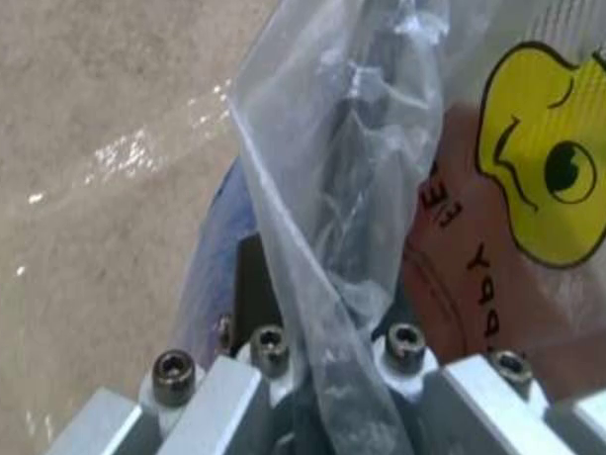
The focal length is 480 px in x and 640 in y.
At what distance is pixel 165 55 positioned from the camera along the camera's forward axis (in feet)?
1.702

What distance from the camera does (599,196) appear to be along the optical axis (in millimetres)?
190

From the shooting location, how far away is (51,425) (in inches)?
14.73

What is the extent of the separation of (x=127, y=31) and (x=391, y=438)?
19.81 inches

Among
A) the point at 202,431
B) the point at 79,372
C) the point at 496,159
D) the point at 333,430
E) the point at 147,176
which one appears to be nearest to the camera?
the point at 202,431

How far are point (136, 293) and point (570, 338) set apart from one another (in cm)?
34.3

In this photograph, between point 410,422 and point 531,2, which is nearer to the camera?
point 410,422

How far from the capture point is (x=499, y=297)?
0.205m

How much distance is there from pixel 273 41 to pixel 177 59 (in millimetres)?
439

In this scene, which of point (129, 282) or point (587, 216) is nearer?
point (587, 216)

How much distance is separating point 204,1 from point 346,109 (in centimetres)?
49.9

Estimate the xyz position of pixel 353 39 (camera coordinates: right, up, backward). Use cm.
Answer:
(1.2, 3.3, -11.4)

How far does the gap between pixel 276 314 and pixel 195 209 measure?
385mm

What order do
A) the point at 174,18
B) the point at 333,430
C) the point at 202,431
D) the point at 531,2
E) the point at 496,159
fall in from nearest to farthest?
the point at 202,431, the point at 333,430, the point at 531,2, the point at 496,159, the point at 174,18

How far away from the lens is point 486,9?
0.461ft

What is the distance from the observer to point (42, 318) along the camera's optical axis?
1.298 feet

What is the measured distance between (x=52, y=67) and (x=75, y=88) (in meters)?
0.028

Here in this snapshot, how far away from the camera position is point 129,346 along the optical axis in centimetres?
41.4

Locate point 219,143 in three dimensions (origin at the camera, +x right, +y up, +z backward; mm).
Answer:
(-88, 66, -508)

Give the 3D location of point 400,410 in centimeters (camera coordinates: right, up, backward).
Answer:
(1.9, -2.7, -9.8)

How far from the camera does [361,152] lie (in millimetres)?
112

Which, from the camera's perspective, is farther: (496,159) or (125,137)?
(125,137)

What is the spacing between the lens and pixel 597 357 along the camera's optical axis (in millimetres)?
207
